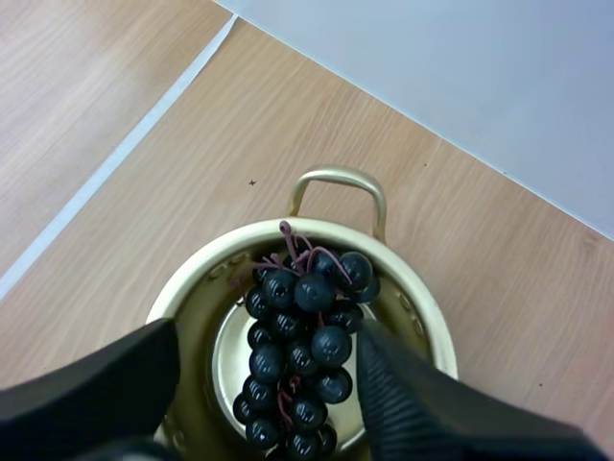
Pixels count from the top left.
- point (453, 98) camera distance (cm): 30.3
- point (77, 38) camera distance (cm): 33.0
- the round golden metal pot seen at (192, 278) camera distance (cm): 20.4
